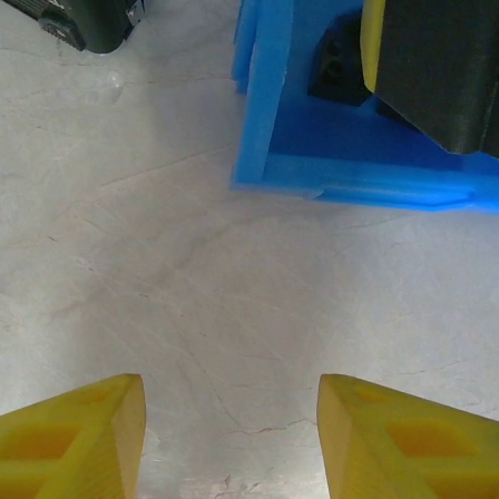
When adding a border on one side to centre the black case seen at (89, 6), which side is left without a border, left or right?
right

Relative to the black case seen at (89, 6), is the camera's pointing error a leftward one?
no

